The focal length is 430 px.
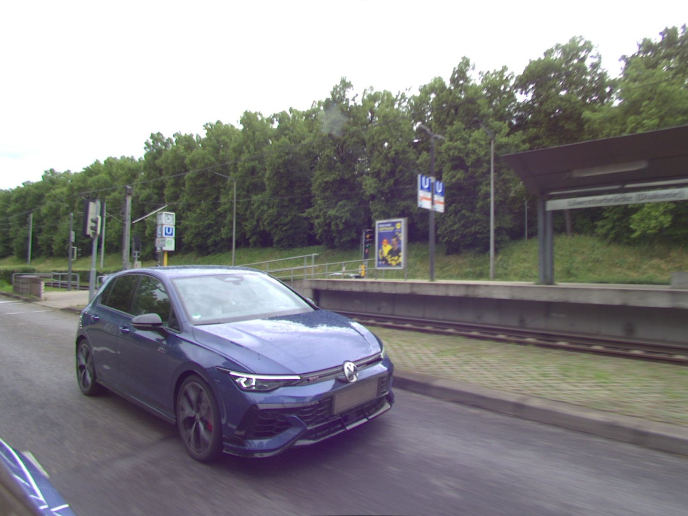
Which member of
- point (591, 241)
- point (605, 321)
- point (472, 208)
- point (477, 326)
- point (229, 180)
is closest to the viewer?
point (605, 321)

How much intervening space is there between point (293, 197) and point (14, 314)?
35.1m

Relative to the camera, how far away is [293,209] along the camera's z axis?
4705 centimetres

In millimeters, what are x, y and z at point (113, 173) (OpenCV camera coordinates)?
(-38667, -13873, 74054)

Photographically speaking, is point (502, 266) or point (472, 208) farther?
point (472, 208)

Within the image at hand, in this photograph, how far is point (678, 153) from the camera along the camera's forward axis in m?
9.10

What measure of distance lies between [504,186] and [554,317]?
78.9 feet

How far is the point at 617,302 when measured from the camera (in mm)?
8690

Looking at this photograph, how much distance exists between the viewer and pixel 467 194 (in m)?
33.5

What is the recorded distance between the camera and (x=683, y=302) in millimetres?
7920

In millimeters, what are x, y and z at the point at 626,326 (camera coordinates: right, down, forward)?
(6217, 1461, 9131)

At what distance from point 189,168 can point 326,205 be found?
24.6 metres

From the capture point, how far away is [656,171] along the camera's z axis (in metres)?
10.1

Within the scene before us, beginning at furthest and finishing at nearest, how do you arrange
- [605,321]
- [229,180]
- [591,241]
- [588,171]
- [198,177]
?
1. [198,177]
2. [229,180]
3. [591,241]
4. [588,171]
5. [605,321]

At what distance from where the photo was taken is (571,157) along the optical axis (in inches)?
401

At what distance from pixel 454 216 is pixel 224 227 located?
103 ft

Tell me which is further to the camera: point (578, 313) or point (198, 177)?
point (198, 177)

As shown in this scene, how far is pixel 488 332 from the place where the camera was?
32.6ft

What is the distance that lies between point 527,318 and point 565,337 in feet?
6.37

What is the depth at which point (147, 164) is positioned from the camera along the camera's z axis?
64.7m

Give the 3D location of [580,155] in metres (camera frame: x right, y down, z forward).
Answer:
(5.69, -2.41, 10.03)

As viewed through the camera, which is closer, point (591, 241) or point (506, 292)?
point (506, 292)

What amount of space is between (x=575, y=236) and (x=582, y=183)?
96.6 ft
